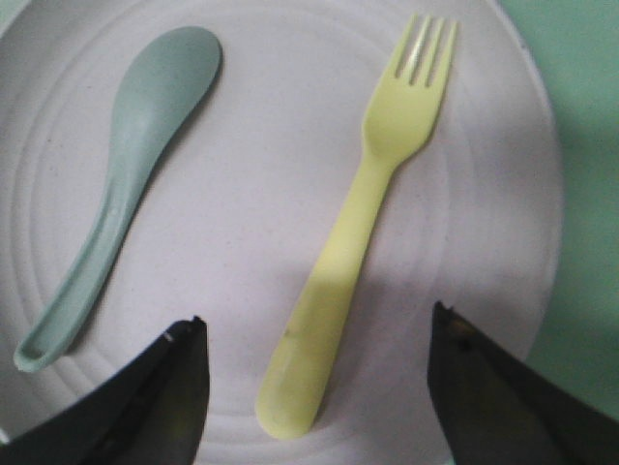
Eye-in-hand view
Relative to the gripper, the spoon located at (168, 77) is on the left.
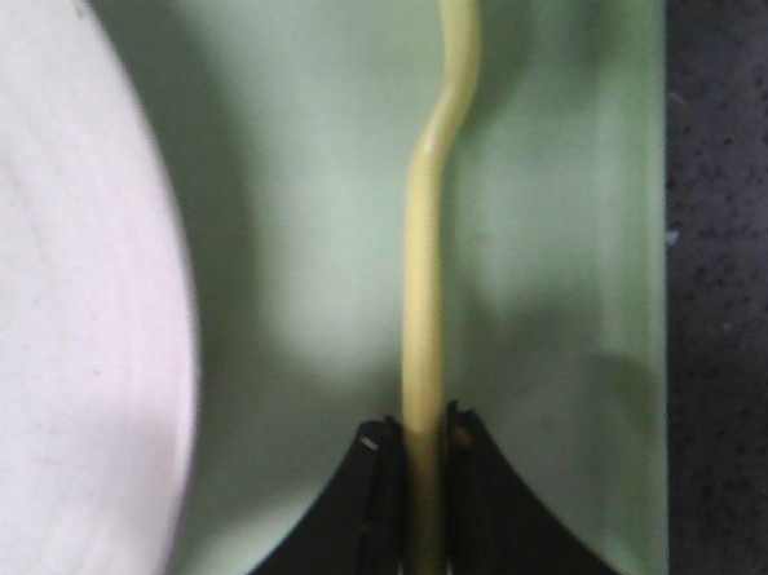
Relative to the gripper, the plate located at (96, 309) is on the left.
